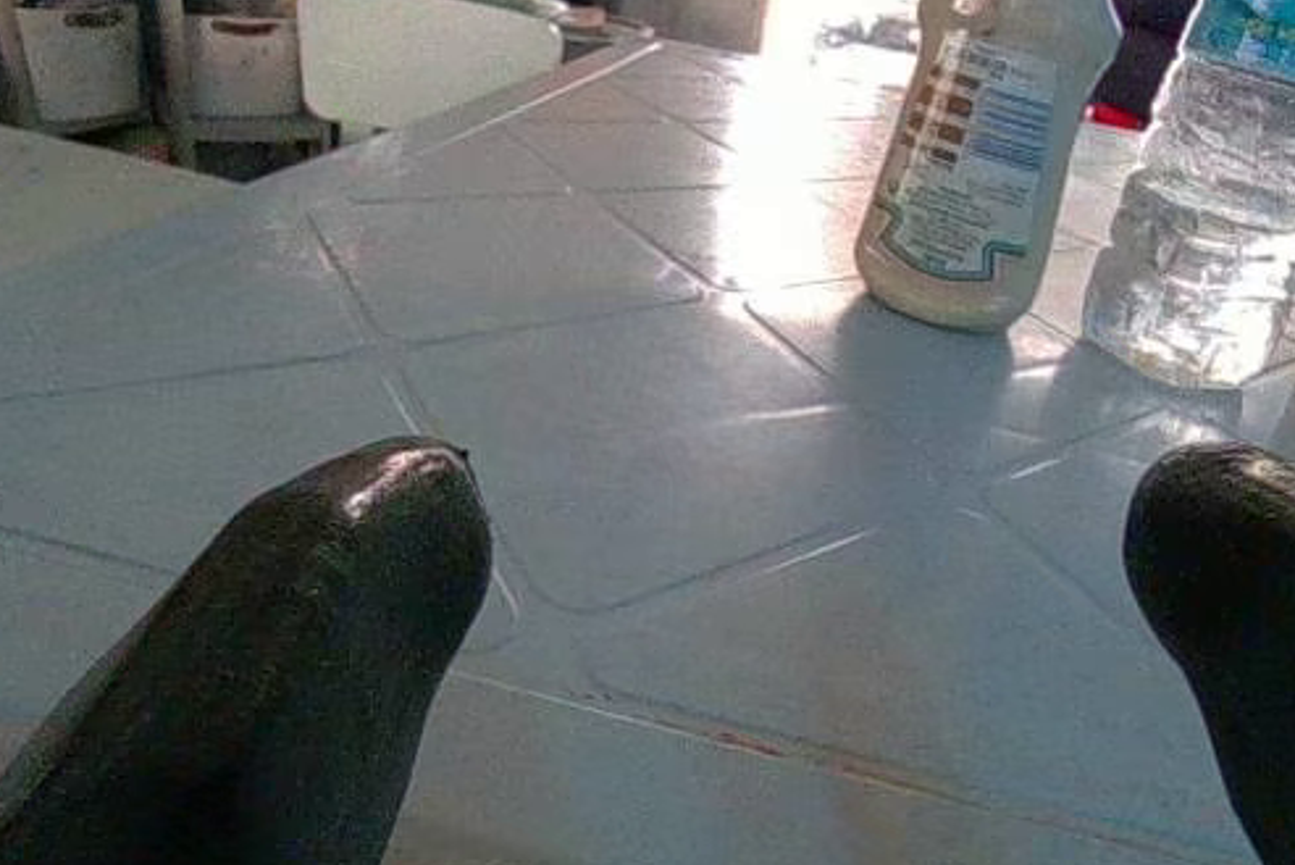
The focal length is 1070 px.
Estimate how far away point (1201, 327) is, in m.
0.320
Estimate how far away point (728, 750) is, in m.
0.158
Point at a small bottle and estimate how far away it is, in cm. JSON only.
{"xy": [986, 82], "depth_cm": 29.8}
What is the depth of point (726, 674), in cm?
17.2
